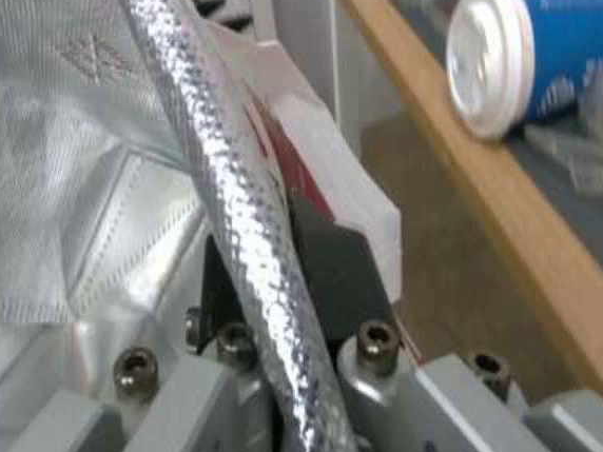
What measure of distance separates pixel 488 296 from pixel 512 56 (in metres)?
0.94

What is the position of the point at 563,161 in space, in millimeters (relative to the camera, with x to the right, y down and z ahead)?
(170, -32, 361)

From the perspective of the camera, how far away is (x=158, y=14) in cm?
11.4

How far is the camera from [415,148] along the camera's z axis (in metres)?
1.55

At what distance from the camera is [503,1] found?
1.177 feet

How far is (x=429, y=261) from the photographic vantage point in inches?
51.65

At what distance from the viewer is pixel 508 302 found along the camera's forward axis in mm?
1211

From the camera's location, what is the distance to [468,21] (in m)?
0.39

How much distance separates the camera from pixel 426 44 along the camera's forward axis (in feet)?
1.65

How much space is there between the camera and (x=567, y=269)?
33.2 cm

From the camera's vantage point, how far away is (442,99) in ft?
1.48

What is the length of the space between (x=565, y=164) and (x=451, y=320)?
882 mm

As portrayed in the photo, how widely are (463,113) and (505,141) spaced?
3.5 centimetres

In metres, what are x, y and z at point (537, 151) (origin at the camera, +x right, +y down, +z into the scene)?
(0.168, -0.041, 0.393)

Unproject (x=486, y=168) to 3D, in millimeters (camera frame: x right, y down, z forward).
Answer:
(133, -32, 394)
